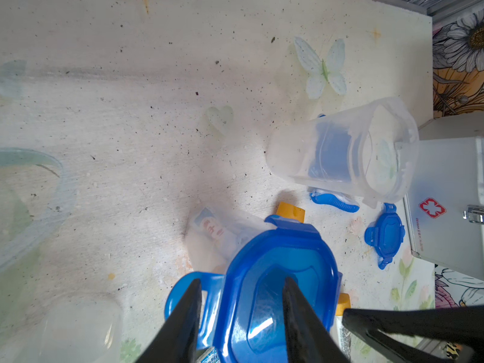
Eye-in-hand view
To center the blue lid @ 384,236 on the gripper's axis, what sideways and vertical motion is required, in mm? right by 270, then down by 185
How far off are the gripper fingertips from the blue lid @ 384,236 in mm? 404
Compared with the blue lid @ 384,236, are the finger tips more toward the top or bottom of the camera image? bottom
